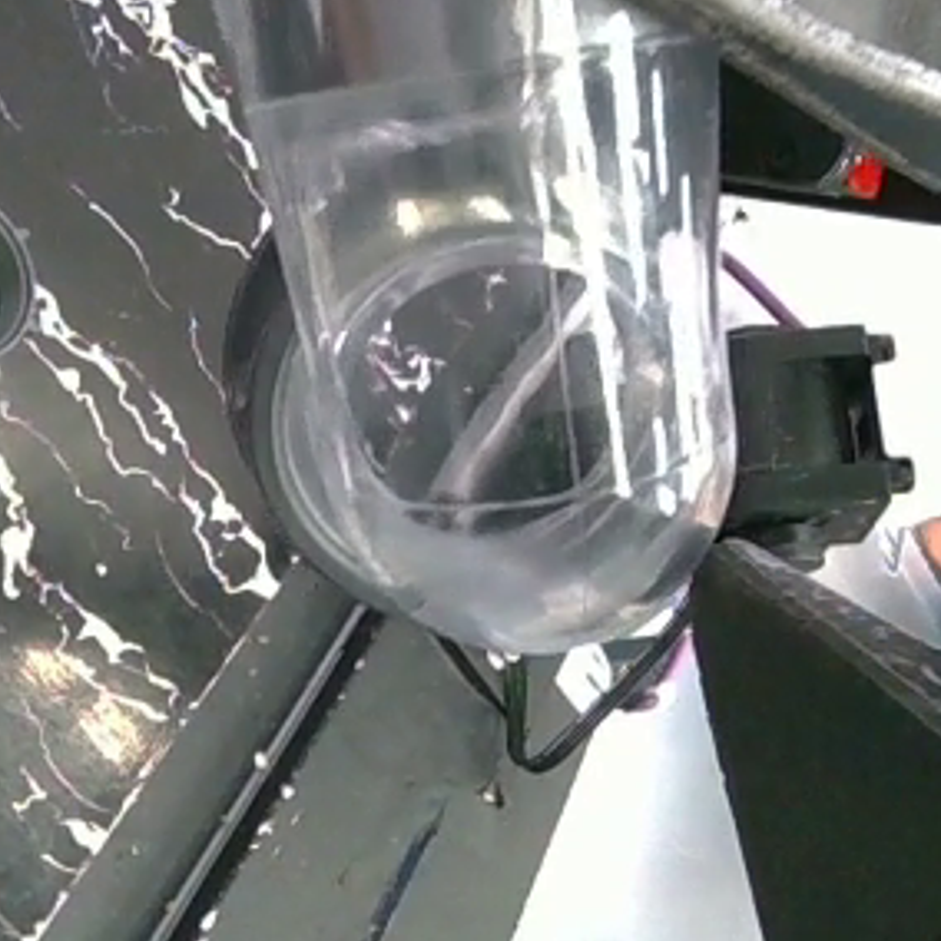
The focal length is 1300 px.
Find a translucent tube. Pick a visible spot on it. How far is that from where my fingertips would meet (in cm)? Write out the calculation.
Where the fingertips would meet: at (332, 564), depth ~ 14.9 cm
Translucent tube: at (488, 144), depth ~ 11.2 cm
Ahead = object depth - fingertip depth = 11.2 - 14.9 = -3.7 cm
Right of the fingertips ~ 1.4 cm
Down from the fingertips ~ -4.1 cm
Distance = sqrt(ahead**2 + right**2 + down**2) = sqrt((-3.7)**2 + 1.4**2 + (-4.1)**2) = 5.7 cm
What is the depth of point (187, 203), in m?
0.46
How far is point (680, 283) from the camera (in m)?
0.12
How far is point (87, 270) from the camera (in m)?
0.42
